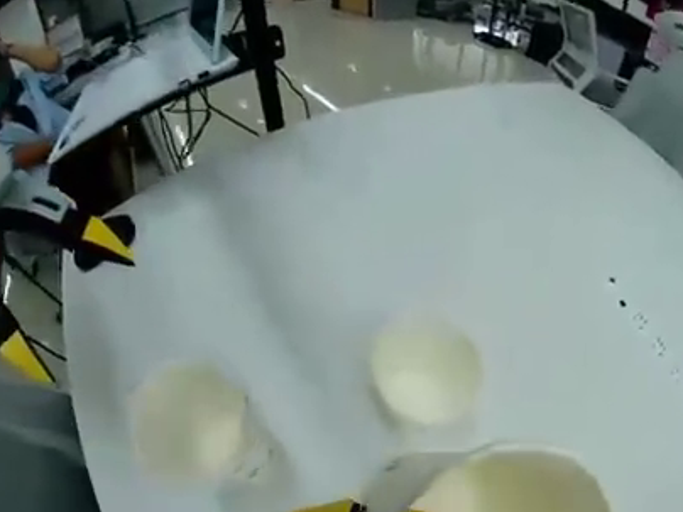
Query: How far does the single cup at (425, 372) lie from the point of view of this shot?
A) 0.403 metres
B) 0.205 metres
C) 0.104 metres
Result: B) 0.205 metres
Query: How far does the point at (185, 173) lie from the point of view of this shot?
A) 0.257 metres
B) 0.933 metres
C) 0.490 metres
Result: C) 0.490 metres
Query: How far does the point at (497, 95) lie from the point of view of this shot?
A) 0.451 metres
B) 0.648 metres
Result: B) 0.648 metres
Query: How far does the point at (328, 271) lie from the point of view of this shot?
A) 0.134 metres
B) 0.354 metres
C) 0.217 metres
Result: B) 0.354 metres
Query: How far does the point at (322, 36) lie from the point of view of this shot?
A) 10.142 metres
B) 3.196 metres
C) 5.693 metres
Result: B) 3.196 metres
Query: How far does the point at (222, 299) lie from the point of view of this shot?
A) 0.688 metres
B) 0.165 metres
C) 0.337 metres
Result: C) 0.337 metres
